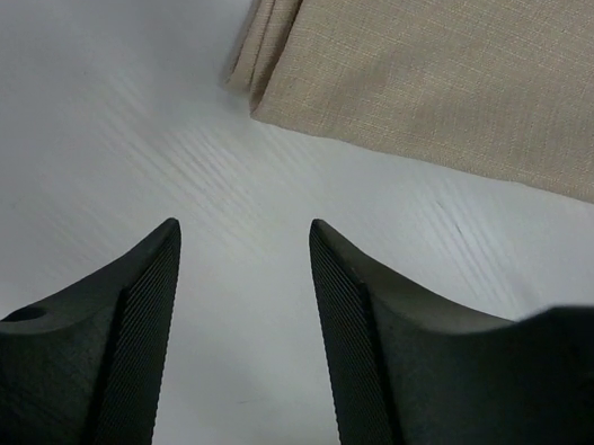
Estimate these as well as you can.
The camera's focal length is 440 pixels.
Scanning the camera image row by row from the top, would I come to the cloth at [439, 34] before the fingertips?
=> yes
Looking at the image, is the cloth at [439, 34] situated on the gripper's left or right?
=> right
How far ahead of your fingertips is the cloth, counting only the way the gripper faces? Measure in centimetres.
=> 6.9 centimetres
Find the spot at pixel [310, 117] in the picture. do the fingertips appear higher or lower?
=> lower
